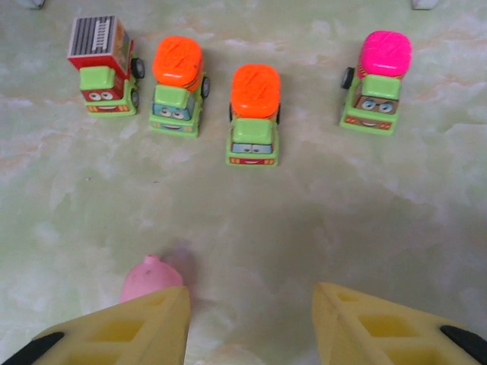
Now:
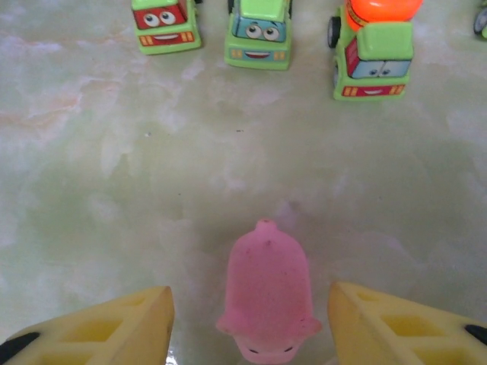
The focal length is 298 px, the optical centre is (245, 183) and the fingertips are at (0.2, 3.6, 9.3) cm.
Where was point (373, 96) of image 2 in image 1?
[253, 165]
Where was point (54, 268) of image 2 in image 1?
[3, 279]
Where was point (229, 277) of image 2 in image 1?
[122, 295]
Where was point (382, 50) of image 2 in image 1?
[247, 137]
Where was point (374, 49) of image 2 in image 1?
[242, 135]
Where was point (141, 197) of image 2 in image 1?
[76, 228]
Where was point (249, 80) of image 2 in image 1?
[170, 143]
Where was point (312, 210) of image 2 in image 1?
[200, 247]
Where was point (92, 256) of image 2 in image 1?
[33, 272]
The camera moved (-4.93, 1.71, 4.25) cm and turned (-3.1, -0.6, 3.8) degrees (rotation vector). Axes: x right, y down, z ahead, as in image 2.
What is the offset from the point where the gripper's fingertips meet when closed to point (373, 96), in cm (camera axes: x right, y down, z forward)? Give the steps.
Same point in image 1: (253, 165)
Lens distortion: small
With the camera's turn undone = (253, 165) rotated by (3.1, 0.6, -3.8) degrees = (254, 148)
Parallax in x = 254 − 373 = -119 px
Pixels from centre = 254 − 245 = 9 px
Depth = (focal length × move right − pixels from centre × move ahead) / parallax = (298 × (-4.93) − 9 × 4.25) / (-119) = (-1469.14 − 38.25) / (-119) = -1507.39 / (-119) = 12.7 cm
Right of the camera = (x − centre x) × depth / focal length = (373 − 245) × 12.7 / 298 = 5.5 cm
Down from the camera = (y − centre y) × depth / focal length = (96 − 183) × 12.7 / 298 = -3.7 cm
Offset = (right, down, depth) − fingertips = (5.5, -3.7, 12.7) − (0.2, 3.6, 9.3) = (5.3, -7.3, 3.4) cm
Between the fingers? no
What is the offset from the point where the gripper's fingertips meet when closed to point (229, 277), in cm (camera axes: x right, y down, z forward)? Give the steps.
Same point in image 1: (122, 295)
Lens distortion: small
With the camera's turn undone = (122, 295) rotated by (3.1, 0.6, -3.8) degrees = (135, 284)
Parallax in x = 135 − 229 = -94 px
Pixels from centre = 135 − 245 = -110 px
Depth = (focal length × move right − pixels from centre × move ahead) / parallax = (298 × (-4.93) − (-110) × 4.25) / (-94) = (-1469.14 − (-467.5)) / (-94) = -1001.64 / (-94) = 10.7 cm
Right of the camera = (x − centre x) × depth / focal length = (229 − 245) × 10.7 / 298 = -0.6 cm
Down from the camera = (y − centre y) × depth / focal length = (277 − 183) × 10.7 / 298 = 3.4 cm
Offset = (right, down, depth) − fingertips = (-0.6, 3.4, 10.7) − (0.2, 3.6, 9.3) = (-0.8, -0.2, 1.4) cm
Between the fingers? maybe
